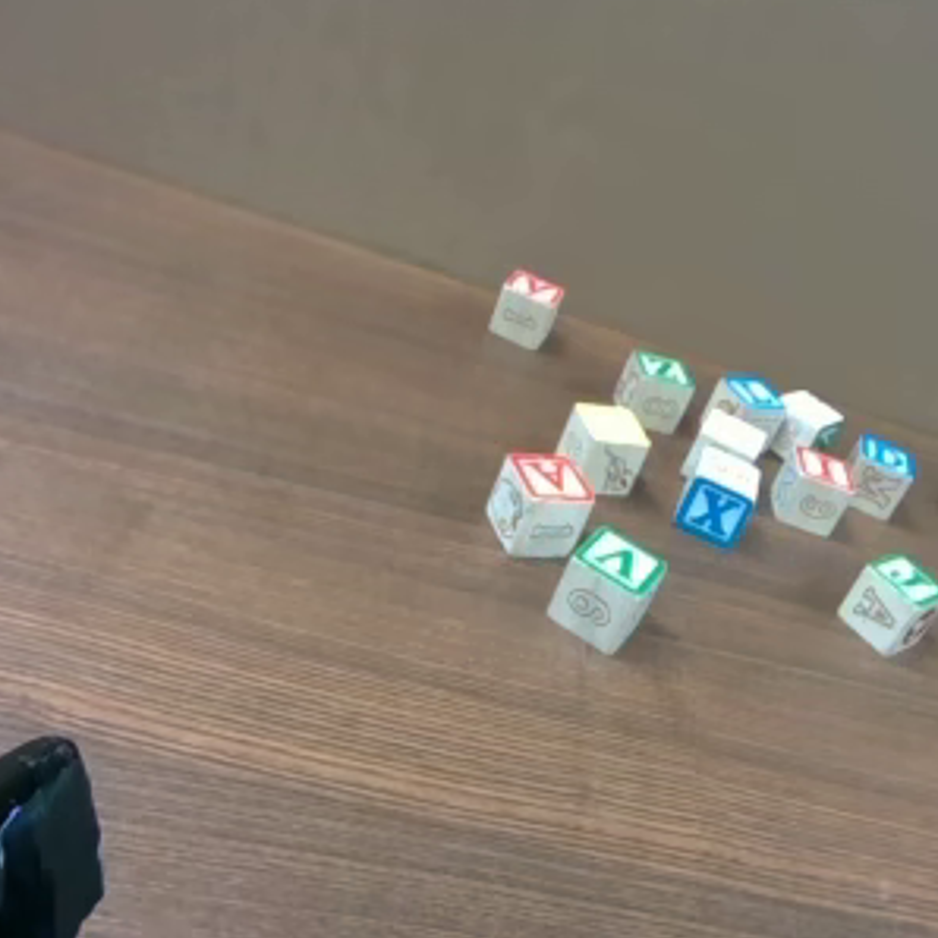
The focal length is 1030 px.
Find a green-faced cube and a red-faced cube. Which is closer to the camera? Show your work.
Green-faced cube: at (892, 602), depth ≈ 44.2 cm
Red-faced cube: at (816, 480), depth ≈ 50.0 cm
Compare the depths: 44.2 < 50.0
Closer to the camera: green-faced cube
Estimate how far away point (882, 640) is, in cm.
44.5
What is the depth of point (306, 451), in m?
0.419
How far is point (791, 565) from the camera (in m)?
0.478
